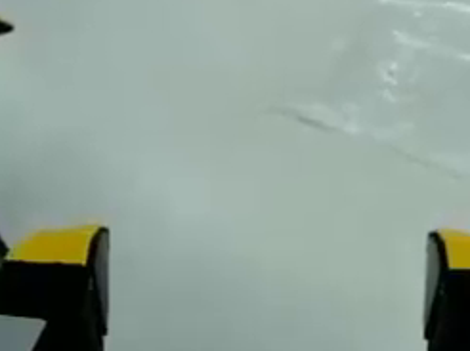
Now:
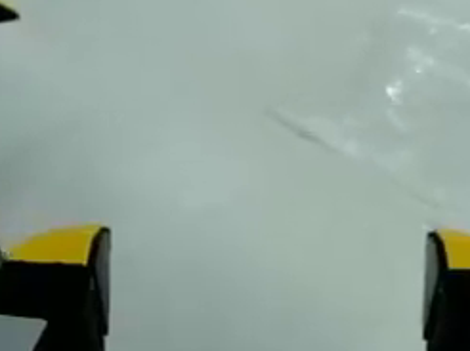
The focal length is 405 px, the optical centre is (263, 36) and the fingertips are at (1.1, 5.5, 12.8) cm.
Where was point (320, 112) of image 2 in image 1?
[314, 100]
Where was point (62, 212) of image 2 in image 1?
[65, 217]
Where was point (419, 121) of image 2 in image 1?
[413, 95]
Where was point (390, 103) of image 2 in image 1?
[384, 84]
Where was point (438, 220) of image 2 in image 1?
[441, 183]
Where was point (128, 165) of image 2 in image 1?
[135, 165]
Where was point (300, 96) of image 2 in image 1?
[295, 87]
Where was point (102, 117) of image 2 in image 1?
[103, 125]
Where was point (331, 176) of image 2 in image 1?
[334, 155]
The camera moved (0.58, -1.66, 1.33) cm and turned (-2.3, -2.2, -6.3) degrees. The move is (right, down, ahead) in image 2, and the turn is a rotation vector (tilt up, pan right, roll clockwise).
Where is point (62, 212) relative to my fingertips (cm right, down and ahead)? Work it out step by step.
Match in image 1: (65, 217)
Lens distortion: too large to triangulate
Depth by eye ≈ 25.4 cm
Right of the camera ≈ -15.0 cm
Down from the camera ≈ 13.1 cm
From the fingertips = (right, down, depth) - fingertips = (-15.0, 13.1, 25.4) - (1.1, 5.5, 12.8) = (-16.1, 7.6, 12.6) cm
Would the fingertips close on that exact spot? no
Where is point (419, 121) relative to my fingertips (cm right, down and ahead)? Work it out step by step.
Match in image 1: (413, 95)
Lens distortion: significant, but it mostly cancels in the depth
Without the rotation = (413, 95) rotated by (2.3, 2.2, 6.3) degrees = (423, 96)
Parallax in y = 96 - 121 = -25 px
Pixels from centre = 96 - 36 = 60 px
Depth = (focal length · move down - pixels from centre · move ahead) / parallax = (405 · (-1.66) - 60 · 1.33) / (-25) = (-672.3 - 79.8) / (-25) = -752.1 / (-25) = 30.1 cm
Right of the camera ≈ 12.4 cm
Down from the camera ≈ 6.8 cm
From the fingertips = (right, down, depth) - fingertips = (12.4, 6.8, 30.1) - (1.1, 5.5, 12.8) = (11.3, 1.3, 17.3) cm
Would the fingertips close on that exact spot? no
